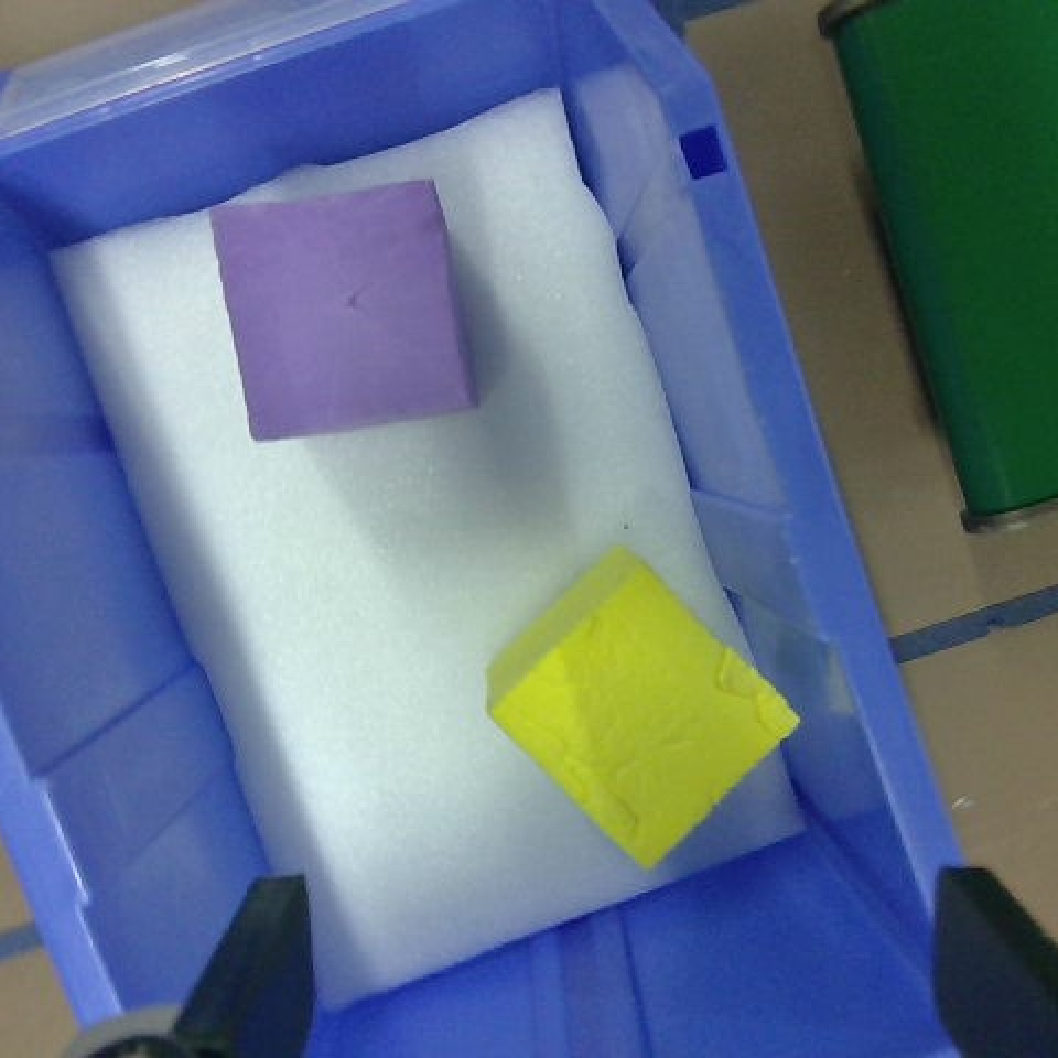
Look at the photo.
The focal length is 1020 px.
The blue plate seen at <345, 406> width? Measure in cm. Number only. No blue plate in this image.
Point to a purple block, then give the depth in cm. <347, 305>, 26.3 cm
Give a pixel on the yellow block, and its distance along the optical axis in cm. <640, 702>, 27.1 cm
